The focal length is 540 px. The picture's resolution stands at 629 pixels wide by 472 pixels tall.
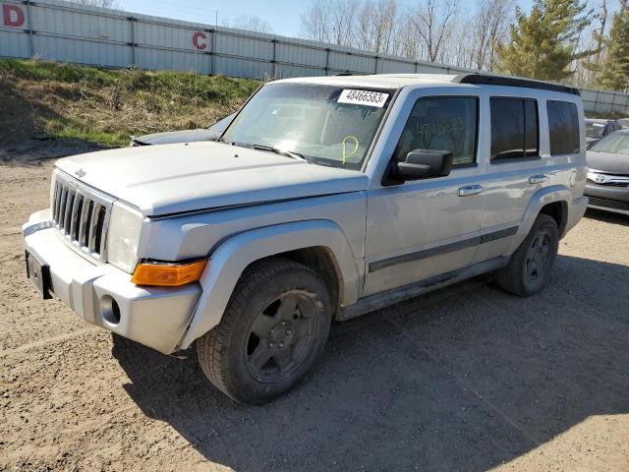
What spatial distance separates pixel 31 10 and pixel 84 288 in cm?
1923

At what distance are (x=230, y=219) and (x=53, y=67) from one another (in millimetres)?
16996

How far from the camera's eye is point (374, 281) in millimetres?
3652

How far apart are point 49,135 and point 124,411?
11.3 meters

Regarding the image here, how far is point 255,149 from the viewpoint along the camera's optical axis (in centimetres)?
394

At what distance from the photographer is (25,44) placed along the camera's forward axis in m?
18.1

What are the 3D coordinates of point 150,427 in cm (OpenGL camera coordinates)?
(-91, -107, -300)

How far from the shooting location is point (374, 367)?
12.5 ft

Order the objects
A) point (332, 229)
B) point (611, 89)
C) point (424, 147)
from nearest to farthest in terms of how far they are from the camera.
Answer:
point (332, 229) → point (424, 147) → point (611, 89)

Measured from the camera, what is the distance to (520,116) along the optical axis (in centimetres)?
471

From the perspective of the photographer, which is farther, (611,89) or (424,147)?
(611,89)

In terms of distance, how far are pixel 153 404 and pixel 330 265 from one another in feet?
4.44

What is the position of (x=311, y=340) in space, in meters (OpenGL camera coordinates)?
(-0.02, -0.67, -3.43)

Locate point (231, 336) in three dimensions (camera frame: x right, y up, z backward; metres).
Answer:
(-0.46, -0.55, -2.96)

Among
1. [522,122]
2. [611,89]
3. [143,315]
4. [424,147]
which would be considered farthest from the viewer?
[611,89]

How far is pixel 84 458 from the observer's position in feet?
8.92

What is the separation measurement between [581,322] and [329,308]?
2.79 m

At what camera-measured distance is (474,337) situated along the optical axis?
4.40 meters

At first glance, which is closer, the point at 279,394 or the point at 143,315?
the point at 143,315

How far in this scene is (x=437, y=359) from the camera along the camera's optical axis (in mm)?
3996

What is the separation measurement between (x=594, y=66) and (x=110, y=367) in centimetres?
5452

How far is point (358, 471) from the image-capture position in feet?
9.18

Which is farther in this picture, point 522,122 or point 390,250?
point 522,122
